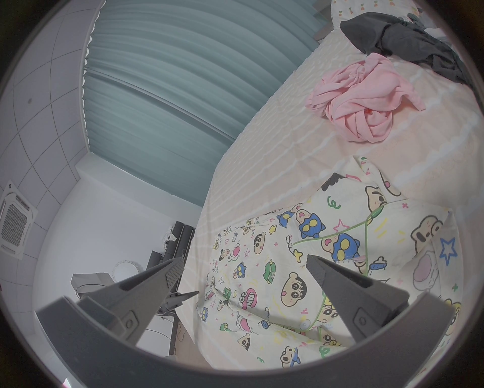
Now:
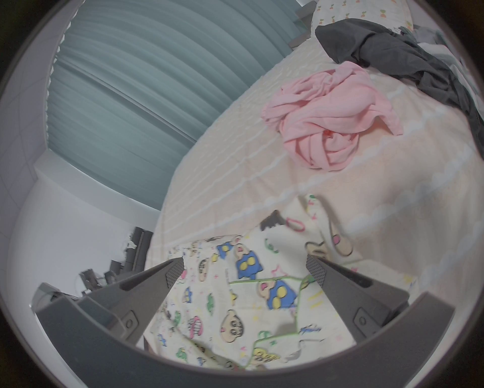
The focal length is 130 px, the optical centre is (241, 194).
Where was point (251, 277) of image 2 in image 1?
[315, 236]
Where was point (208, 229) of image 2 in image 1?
[262, 208]
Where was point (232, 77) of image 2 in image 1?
[264, 74]
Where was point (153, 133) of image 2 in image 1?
[194, 133]
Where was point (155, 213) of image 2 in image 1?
[197, 208]
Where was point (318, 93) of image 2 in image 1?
[355, 81]
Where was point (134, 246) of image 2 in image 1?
[174, 239]
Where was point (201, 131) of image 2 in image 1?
[239, 129]
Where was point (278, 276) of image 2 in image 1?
[341, 231]
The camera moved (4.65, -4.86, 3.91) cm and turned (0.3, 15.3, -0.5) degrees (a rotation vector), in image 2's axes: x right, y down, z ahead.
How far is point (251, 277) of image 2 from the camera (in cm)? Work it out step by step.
In image 1: (315, 236)
Lens distortion: too large to triangulate
Depth by eye: about 16.2 cm
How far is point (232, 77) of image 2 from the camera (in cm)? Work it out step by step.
In image 1: (264, 74)
Lens distortion: too large to triangulate
Depth by eye: about 88.7 cm
